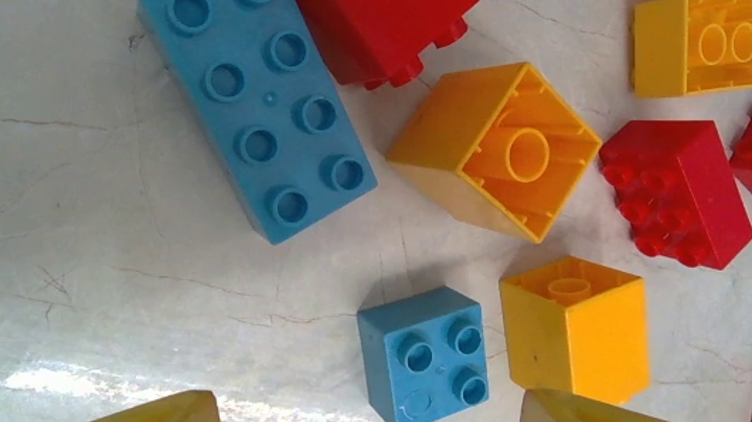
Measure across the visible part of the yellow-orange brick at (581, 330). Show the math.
Real span ≈ 4.4 cm
Opposite edges: (505, 334), (648, 328)
Span in the image = sqrt((648 - 505)^2 + (334 - 328)^2) = 143 px
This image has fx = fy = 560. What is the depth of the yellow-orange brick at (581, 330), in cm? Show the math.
Depth = focal length * real span / span in the image = 560 * 4.4 / 143 = 17.2 cm
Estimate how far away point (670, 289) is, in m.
0.222
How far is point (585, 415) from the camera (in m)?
0.078
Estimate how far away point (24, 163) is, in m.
0.128
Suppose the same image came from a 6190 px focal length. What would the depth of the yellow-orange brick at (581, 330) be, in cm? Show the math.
Depth = focal length * real span / span in the image = 6190 * 4.4 / 143 = 190.5 cm
